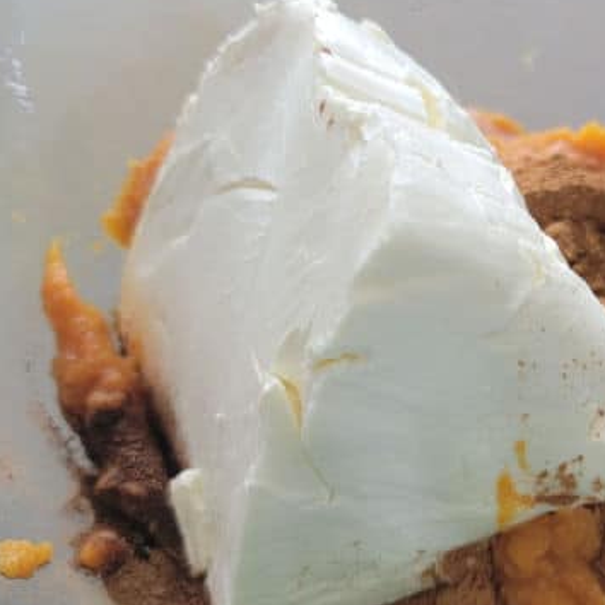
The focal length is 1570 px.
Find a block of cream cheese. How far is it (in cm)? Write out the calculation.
Pixel: (356, 330)
Edges: (274, 2), (422, 587)
Span in pixels = sqrt((422 - 274)^2 + (587 - 2)^2) = 603 px
Physical span ≈ 7.2 cm
Distance from the camera = focal length * physical span / span in pixels = 1570 * 7.2 / 603 = 18.7 cm
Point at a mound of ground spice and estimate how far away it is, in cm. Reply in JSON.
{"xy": [546, 566], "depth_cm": 19.6}
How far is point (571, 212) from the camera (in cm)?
22.5
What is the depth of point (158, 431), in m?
0.218
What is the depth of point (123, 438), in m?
0.215
